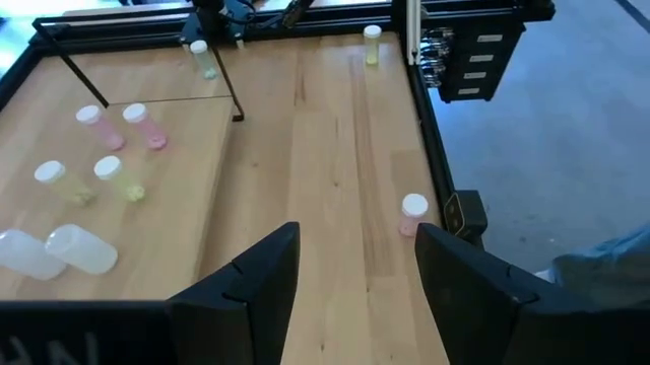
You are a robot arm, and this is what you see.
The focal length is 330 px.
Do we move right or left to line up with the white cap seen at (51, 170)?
left
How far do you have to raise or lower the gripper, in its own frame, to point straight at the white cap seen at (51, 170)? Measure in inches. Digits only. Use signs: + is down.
2.0
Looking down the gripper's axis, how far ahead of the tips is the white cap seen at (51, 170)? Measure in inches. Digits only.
9.4
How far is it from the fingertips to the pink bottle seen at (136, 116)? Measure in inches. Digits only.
15.2
